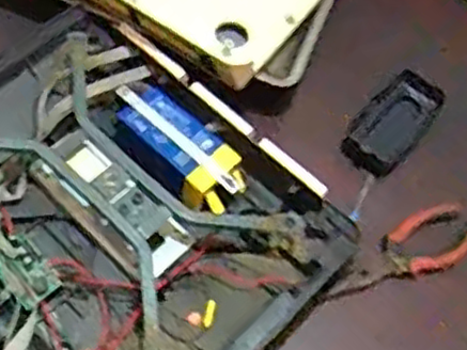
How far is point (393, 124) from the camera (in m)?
0.692
